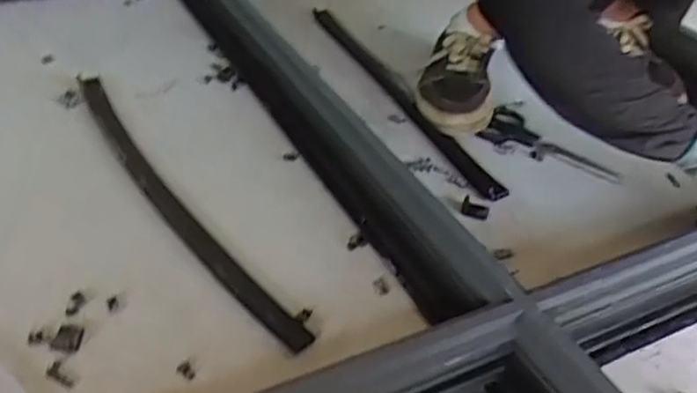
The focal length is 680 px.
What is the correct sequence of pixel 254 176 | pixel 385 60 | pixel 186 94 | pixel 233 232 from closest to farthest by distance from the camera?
1. pixel 233 232
2. pixel 254 176
3. pixel 186 94
4. pixel 385 60

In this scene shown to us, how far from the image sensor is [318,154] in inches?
33.55

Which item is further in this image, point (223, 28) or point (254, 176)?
point (223, 28)

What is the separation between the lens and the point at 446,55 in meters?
0.93

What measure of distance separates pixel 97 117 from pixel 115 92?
0.222ft

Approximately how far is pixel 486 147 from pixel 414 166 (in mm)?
104

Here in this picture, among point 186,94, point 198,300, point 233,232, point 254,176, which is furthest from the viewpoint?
point 186,94

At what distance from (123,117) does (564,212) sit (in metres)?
0.57

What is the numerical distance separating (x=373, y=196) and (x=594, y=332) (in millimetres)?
262

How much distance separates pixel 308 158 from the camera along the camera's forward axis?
87.5cm

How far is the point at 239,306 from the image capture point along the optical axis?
640 mm

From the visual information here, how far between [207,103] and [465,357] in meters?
0.54

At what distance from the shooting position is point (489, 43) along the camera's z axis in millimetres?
914

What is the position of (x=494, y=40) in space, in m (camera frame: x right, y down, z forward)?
(0.193, -0.206, 0.902)

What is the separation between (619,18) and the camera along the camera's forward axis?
93.4cm

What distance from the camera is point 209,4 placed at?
1.12 metres

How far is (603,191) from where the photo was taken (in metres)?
0.85

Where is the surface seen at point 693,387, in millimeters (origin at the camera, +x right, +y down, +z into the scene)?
(305, 168, 602)

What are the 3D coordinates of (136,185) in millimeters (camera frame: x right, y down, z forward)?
(-241, -13, 775)

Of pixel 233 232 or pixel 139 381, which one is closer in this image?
pixel 139 381

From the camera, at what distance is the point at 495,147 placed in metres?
0.89

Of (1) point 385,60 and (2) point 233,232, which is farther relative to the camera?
(1) point 385,60

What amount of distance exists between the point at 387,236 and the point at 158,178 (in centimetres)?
27.4
